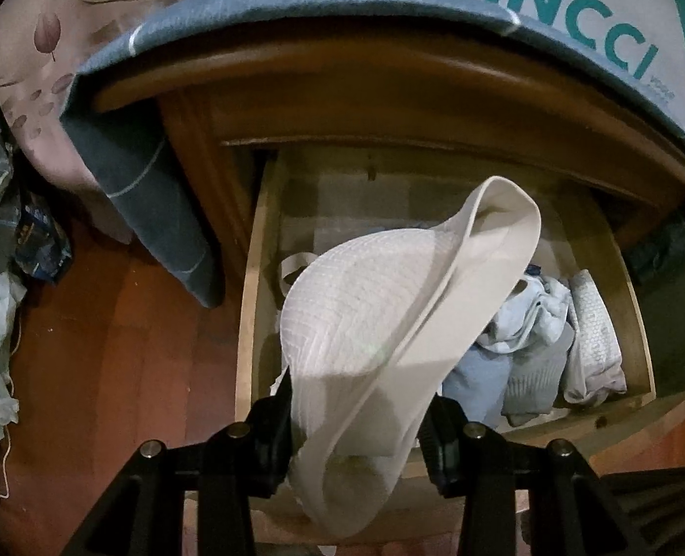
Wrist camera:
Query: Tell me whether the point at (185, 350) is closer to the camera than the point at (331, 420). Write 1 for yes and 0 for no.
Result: 0
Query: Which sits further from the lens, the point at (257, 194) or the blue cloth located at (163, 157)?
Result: In terms of distance to the camera, between the blue cloth located at (163, 157) and the point at (257, 194) the larger belongs to the point at (257, 194).
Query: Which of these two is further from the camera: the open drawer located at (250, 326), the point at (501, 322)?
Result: Comparing how far the open drawer located at (250, 326) and the point at (501, 322) are from the camera, the farther is the open drawer located at (250, 326).
